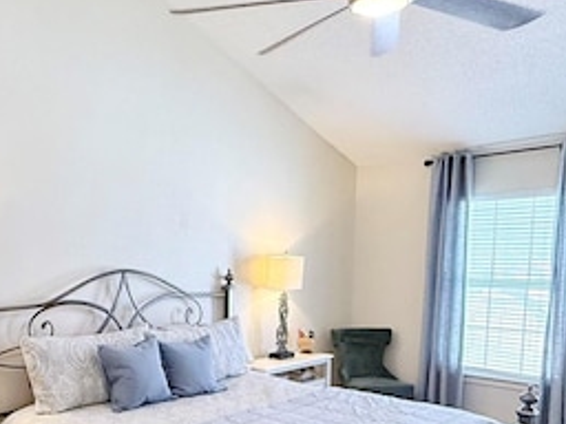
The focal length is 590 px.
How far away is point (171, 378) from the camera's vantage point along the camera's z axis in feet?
10.4

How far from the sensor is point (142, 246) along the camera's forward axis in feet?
12.8

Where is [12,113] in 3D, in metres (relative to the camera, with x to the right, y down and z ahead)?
(-1.53, -0.54, 3.24)

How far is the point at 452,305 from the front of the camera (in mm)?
5149

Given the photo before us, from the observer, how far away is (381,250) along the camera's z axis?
5708 mm

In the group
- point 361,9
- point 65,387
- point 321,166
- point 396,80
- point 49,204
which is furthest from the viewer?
point 321,166

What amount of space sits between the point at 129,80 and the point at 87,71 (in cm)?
32

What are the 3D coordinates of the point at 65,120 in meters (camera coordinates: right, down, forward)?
(-1.32, -0.53, 3.50)

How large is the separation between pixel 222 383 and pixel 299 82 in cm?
243

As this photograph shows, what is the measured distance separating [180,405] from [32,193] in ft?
4.91

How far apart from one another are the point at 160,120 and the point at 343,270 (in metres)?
2.48

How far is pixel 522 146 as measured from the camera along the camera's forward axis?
5024 mm

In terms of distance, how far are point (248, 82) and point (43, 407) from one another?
2.98 m

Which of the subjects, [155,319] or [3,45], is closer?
[3,45]

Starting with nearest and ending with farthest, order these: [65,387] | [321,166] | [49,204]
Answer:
[65,387] → [49,204] → [321,166]

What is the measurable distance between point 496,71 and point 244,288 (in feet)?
7.32

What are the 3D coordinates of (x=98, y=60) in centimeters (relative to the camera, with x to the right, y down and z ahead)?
(-117, -90, 371)

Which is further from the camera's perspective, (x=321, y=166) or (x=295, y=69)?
(x=321, y=166)

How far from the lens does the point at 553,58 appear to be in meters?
4.03

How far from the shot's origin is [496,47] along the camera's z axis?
13.1 feet

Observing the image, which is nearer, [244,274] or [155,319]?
[155,319]

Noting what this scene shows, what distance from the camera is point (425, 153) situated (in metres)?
5.45

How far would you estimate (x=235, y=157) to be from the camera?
4.63m
